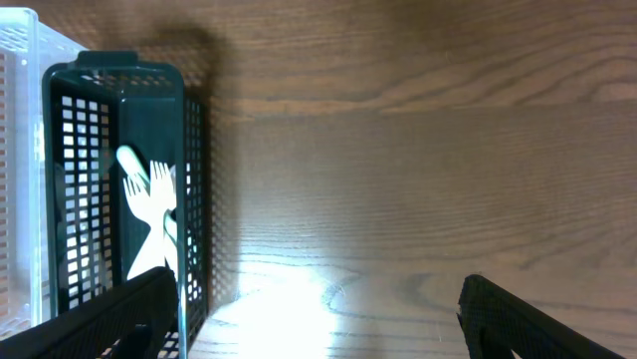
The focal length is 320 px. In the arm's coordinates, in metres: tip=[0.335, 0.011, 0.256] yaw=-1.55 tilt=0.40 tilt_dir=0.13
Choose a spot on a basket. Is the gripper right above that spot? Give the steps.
Basket: at (117, 103)
Spot straight below the gripper: (328, 202)
Gap right in the picture: about -0.238 m
Gap up in the picture: about 0.111 m
Picture right, in the arm's axes = (cos(yaw), sin(yaw)) = (cos(-1.55), sin(-1.55)) = (0.021, -1.000)
Picture up, in the arm's axes = (-sin(yaw), cos(yaw)) = (1.000, 0.021)
Move = gap right * picture right + gap up * picture up = -0.238 * (0.021, -1.000) + 0.111 * (1.000, 0.021) = (0.106, 0.240) m
Target = tip + move = (0.335, 0.011) + (0.106, 0.240) = (0.441, 0.251) m
Length of the move = sqrt(0.106^2 + 0.240^2) = 0.262 m
Lined up (within 0.02 m)? 0.262 >= 0.02, so no
